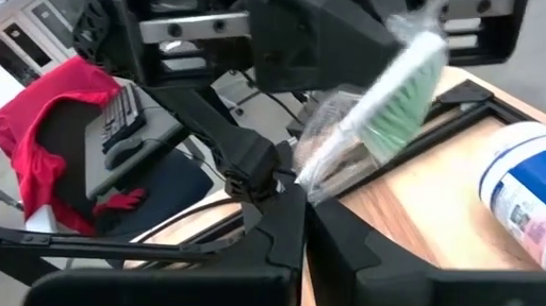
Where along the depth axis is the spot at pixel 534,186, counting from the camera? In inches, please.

13 in.

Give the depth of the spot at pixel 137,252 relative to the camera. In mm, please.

539 mm.

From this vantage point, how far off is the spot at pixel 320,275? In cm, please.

8 cm.

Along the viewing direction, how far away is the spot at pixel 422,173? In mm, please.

513 mm.

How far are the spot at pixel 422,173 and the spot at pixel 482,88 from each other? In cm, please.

17 cm.

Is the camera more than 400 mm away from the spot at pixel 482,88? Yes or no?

Yes.

